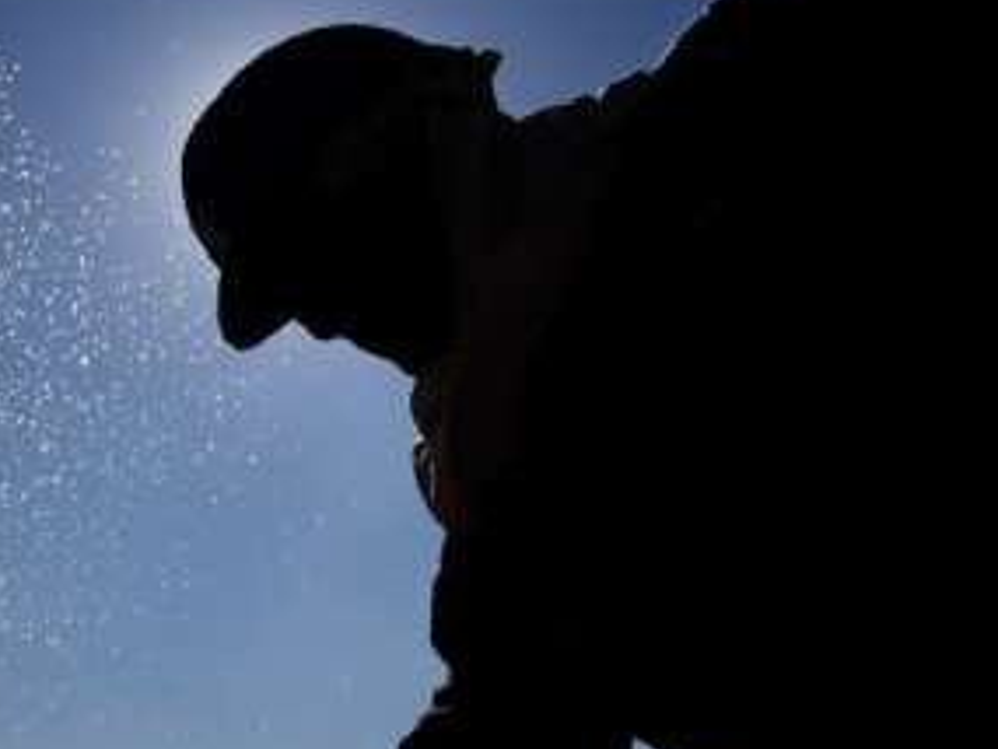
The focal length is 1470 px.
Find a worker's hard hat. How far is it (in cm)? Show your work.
Location: (285, 152)
Edge pixels: (222, 337), (365, 26)
Span in pixels = sqrt((365 - 222)^2 + (337 - 26)^2) = 342 px
True span ≈ 29.4 cm
Distance = focal length * true span / span in pixels = 1470 * 29.4 / 342 = 126.4 cm
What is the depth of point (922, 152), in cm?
80.3
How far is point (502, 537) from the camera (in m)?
0.917
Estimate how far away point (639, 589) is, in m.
0.863
